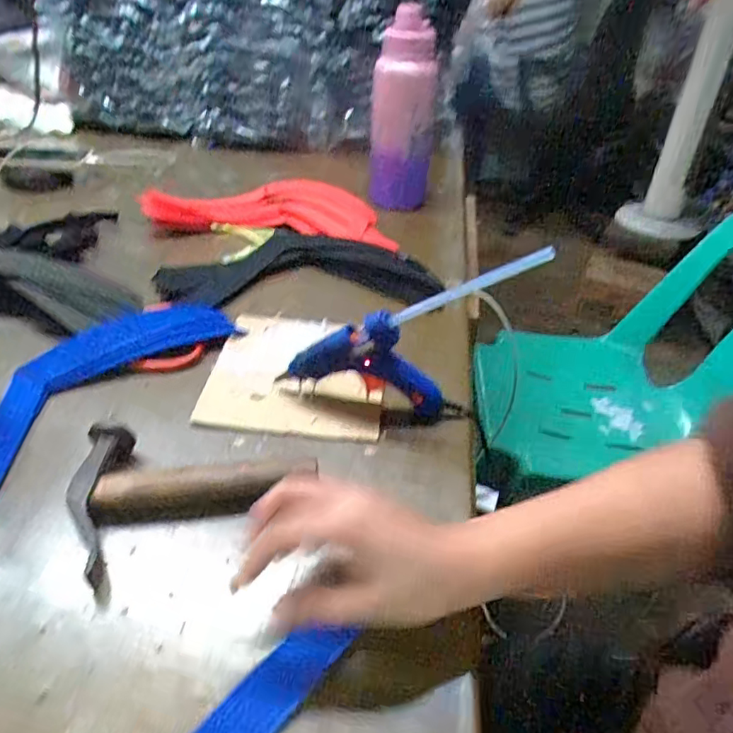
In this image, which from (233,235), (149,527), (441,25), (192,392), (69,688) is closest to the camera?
(69,688)

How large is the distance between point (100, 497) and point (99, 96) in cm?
87.1

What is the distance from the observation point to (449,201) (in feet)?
2.646

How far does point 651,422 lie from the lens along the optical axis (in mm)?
940

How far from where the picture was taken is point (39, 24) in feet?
2.878

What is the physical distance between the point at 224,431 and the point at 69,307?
0.689 ft

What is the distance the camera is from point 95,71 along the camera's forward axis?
36.48 inches

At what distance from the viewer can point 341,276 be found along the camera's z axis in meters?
0.658

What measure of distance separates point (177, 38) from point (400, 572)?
0.938 m

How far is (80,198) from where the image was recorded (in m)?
0.820

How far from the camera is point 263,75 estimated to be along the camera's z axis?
907mm

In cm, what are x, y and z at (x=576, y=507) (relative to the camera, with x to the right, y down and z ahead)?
(13.2, 8.8, 33.8)

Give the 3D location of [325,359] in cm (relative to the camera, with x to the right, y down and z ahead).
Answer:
(-3.4, -0.6, 44.3)

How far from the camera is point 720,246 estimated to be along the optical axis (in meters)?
0.949

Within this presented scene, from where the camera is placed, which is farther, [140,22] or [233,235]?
[140,22]

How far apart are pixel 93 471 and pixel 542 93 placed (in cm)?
236.6

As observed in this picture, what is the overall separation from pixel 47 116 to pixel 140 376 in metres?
0.768

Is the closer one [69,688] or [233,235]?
[69,688]

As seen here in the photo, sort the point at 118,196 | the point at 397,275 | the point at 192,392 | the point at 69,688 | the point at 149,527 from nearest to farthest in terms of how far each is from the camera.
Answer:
the point at 69,688
the point at 149,527
the point at 192,392
the point at 397,275
the point at 118,196

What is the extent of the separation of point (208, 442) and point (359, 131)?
0.729 metres

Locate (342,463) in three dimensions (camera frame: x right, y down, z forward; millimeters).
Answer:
(-20, 78, 433)

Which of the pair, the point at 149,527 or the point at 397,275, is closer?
the point at 149,527

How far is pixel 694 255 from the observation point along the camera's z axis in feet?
3.320
